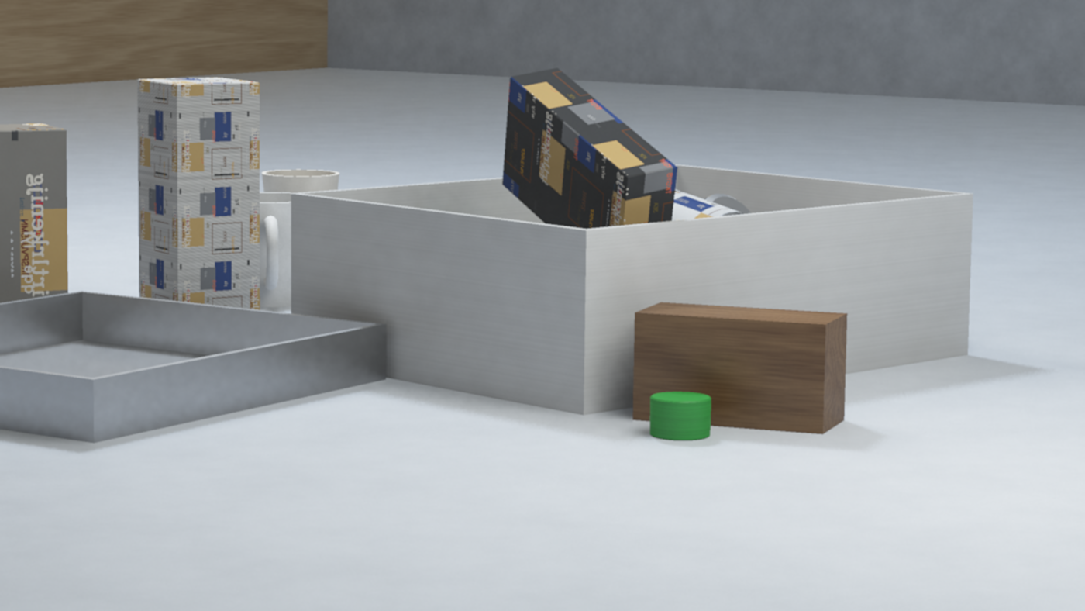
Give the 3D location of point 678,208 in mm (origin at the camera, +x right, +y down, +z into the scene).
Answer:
(97, -69, 2049)

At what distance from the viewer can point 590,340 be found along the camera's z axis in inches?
72.66

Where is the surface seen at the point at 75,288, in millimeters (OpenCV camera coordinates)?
(-396, -14, 2430)

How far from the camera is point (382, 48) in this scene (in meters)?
5.795

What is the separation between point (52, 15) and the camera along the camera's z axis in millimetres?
5192

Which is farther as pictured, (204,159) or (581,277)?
(204,159)

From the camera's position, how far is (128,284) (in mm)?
2464

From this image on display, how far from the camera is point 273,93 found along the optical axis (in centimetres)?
504.1

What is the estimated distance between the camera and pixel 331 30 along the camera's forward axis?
5.863 m

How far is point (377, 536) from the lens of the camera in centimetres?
148.4

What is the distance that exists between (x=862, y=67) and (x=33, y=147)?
322.2 centimetres

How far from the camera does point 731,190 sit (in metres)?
2.274

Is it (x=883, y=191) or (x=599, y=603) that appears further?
(x=883, y=191)

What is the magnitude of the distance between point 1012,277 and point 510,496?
3.592 ft

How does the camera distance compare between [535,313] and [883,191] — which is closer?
[535,313]

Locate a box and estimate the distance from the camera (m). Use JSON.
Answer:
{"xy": [199, 191], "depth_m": 2.204}

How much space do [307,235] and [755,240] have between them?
0.325 metres

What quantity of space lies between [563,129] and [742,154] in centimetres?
193.9

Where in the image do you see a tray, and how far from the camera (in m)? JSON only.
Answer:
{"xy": [162, 338], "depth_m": 2.080}
